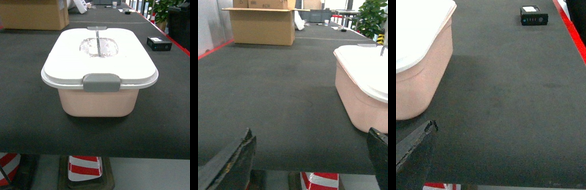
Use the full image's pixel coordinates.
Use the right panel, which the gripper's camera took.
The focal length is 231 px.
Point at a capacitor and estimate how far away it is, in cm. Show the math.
Pixel: (534, 14)
Edges: (520, 15), (547, 15)
Apparent size = 547 - 520 = 27 px
Real size ~ 10.0 cm
Distance = focal length * real size / apparent size = 231 * 10.0 / 27 = 85.6 cm
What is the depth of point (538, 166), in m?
0.357
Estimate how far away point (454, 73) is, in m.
0.561
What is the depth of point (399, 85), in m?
0.355
